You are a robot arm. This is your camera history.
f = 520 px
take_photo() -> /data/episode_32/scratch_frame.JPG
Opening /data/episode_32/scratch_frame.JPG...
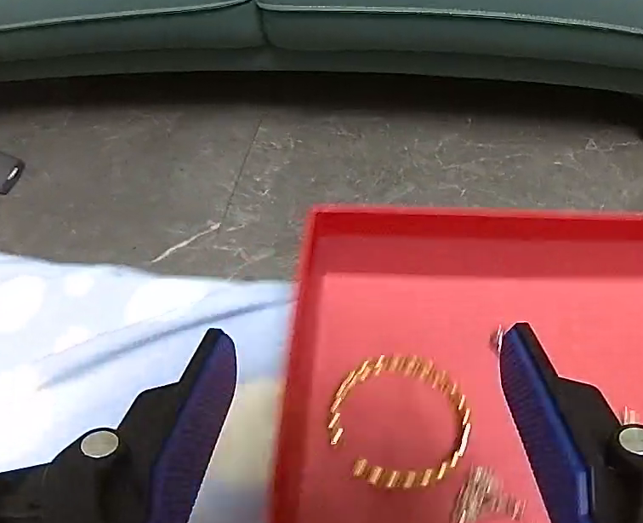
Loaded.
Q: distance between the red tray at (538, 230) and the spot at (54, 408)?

0.238 m

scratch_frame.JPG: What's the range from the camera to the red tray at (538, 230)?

0.217 m

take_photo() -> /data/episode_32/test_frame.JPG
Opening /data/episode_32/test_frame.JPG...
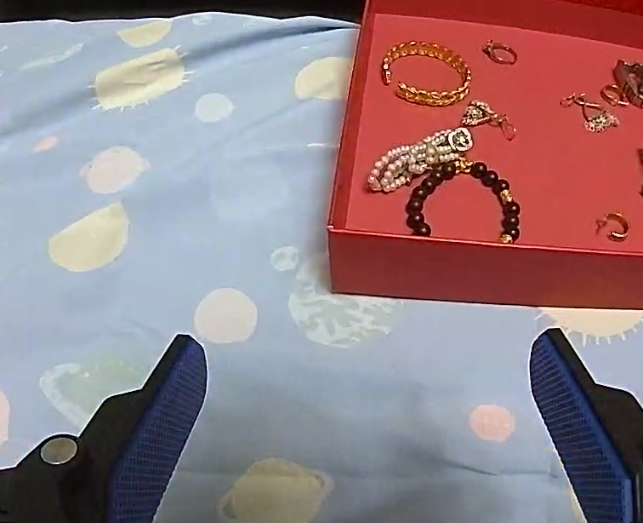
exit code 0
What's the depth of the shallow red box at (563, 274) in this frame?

0.203 m

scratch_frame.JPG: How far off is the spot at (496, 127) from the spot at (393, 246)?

0.743 m

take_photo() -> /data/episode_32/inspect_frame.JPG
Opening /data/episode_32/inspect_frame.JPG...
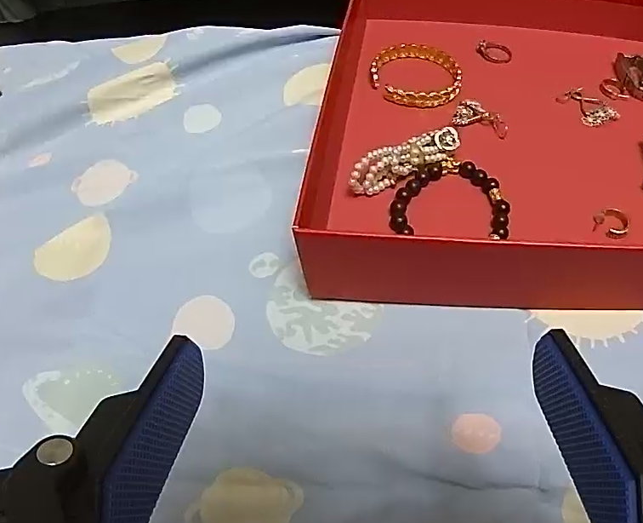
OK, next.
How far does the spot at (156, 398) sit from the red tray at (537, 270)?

0.150 m

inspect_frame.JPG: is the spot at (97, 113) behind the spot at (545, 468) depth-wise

yep

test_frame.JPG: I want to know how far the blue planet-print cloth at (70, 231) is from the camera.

0.248 m

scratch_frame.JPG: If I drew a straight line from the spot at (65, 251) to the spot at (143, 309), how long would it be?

0.647 m

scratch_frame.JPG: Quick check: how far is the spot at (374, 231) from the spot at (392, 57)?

0.526 m

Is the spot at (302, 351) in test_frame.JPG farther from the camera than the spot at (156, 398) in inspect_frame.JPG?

yep

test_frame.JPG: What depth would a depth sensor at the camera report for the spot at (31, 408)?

0.213 m

